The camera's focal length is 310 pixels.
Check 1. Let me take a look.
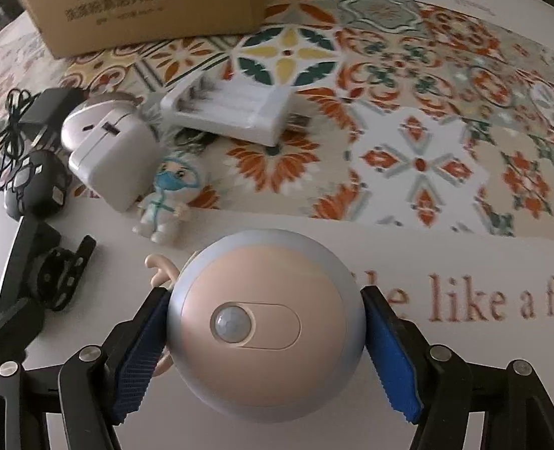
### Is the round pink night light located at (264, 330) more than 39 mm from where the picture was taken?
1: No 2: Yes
2

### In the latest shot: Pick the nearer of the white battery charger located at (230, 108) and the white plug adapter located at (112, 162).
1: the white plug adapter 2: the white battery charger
1

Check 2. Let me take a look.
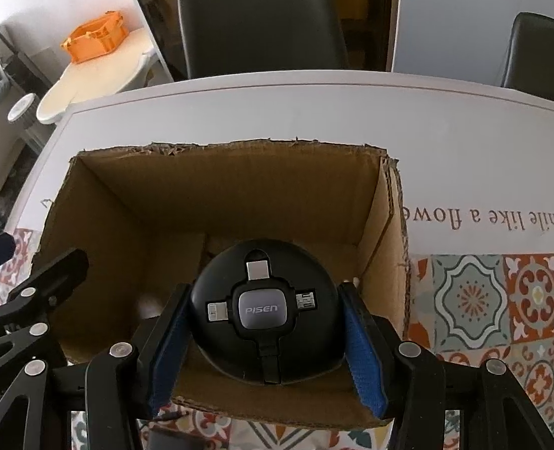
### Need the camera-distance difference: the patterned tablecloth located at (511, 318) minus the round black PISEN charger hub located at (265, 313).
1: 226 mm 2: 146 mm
2

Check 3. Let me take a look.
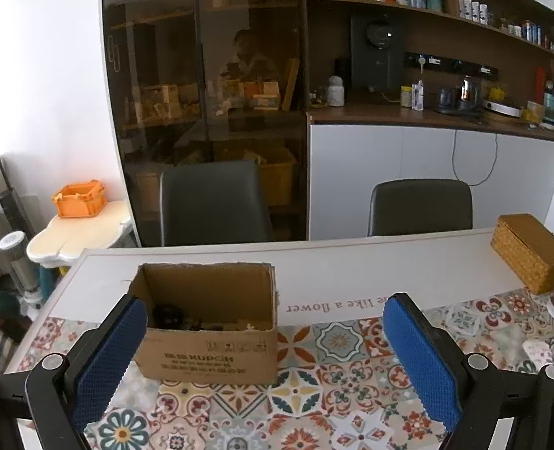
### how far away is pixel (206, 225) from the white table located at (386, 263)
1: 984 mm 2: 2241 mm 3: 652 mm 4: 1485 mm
3

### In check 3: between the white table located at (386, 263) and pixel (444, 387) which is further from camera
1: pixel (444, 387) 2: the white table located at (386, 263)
2

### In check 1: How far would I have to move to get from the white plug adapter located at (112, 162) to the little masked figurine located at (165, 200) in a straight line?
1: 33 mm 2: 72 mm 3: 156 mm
1

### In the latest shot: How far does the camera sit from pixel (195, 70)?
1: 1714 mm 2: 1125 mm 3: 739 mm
2

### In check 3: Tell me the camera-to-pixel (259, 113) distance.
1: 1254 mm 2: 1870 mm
1

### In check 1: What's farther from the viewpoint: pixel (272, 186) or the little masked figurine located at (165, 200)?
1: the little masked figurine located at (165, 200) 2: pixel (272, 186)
2

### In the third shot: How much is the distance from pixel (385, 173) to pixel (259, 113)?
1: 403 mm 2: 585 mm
2

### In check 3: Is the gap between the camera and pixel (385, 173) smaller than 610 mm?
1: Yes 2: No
2

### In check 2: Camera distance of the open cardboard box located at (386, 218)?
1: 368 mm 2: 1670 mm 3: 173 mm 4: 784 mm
3

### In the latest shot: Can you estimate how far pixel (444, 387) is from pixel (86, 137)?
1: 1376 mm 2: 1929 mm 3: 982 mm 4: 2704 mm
2

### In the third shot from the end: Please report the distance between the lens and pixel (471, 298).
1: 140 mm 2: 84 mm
1

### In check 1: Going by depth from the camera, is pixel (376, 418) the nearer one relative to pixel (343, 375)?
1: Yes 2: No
2

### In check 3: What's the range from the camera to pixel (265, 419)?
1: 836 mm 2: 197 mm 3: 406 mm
3

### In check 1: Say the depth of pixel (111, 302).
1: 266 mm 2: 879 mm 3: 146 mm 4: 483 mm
3

